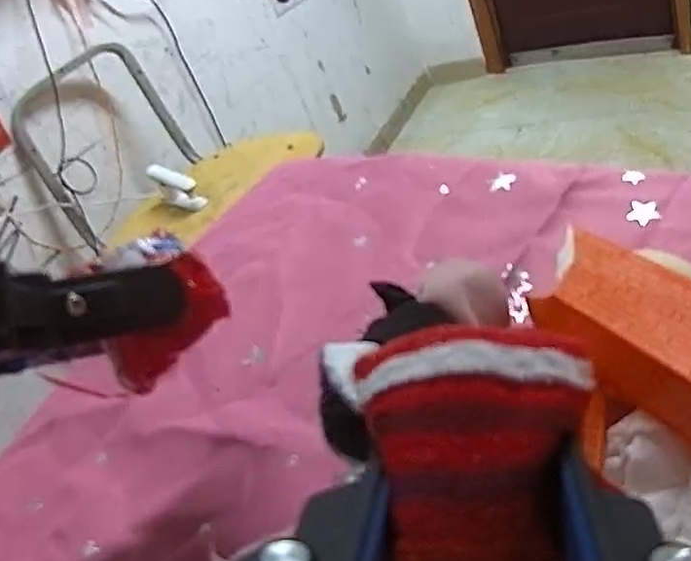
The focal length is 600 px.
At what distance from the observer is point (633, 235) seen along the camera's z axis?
0.22 m

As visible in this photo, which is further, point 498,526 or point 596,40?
point 596,40

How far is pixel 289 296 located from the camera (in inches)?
11.21

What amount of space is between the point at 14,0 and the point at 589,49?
7.158ft

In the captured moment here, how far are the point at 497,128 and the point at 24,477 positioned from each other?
6.606 feet

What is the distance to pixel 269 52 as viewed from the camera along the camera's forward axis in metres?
1.62

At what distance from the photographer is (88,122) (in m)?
1.08

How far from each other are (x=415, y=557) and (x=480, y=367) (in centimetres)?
3.7

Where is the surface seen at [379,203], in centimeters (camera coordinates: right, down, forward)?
(1.7, -4.1, 31.8)

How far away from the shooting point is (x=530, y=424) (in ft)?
0.33

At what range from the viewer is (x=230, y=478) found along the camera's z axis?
20.9 cm

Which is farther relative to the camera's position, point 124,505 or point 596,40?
point 596,40

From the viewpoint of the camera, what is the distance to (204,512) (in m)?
0.20

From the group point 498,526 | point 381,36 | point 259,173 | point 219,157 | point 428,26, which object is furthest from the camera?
point 428,26

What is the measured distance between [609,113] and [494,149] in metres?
0.42

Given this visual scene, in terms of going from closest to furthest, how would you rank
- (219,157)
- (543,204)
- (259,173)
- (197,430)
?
(197,430) → (543,204) → (259,173) → (219,157)

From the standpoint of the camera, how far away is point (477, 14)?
2.31 meters

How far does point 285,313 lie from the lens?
27.5 centimetres

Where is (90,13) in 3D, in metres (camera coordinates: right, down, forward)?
(-0.554, -0.544, 1.077)

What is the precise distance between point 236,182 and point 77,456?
785mm

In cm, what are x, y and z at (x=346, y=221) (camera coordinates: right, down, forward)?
(0.0, -3.1, 31.7)

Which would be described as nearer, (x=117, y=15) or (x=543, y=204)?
(x=543, y=204)

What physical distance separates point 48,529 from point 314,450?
0.13 meters
